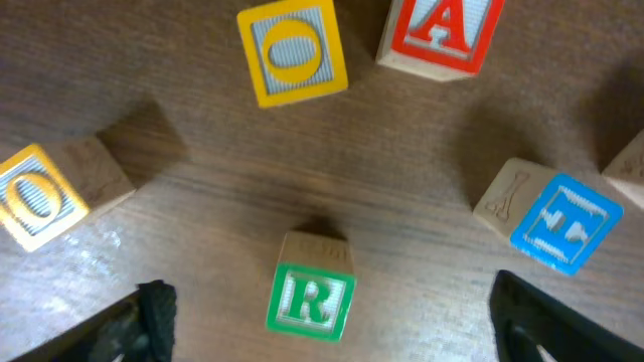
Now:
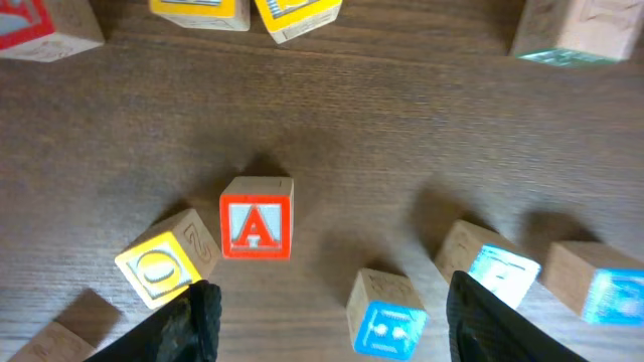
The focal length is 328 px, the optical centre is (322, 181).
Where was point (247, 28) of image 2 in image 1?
out of view
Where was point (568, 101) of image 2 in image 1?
out of view
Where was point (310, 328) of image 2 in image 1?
[418, 228]
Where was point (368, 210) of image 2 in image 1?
[545, 79]
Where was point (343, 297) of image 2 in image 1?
[474, 193]
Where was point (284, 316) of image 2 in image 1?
[391, 202]
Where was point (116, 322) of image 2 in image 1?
[173, 157]
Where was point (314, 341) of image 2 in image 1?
[416, 248]
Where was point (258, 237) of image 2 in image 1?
[446, 31]
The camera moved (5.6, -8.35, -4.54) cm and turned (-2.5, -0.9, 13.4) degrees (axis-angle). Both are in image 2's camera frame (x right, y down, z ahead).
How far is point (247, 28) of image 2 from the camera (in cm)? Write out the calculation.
Match in image 1: out of view, so can't triangulate
Depth ≈ 14.7 cm
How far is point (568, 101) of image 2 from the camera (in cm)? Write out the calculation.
Match in image 1: out of view, so can't triangulate
Depth ≈ 16.2 cm
